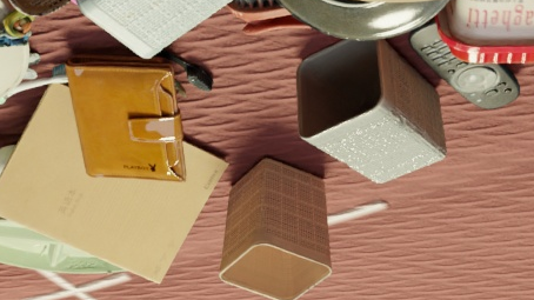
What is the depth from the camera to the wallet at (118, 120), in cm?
102.3
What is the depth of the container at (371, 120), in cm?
97.7
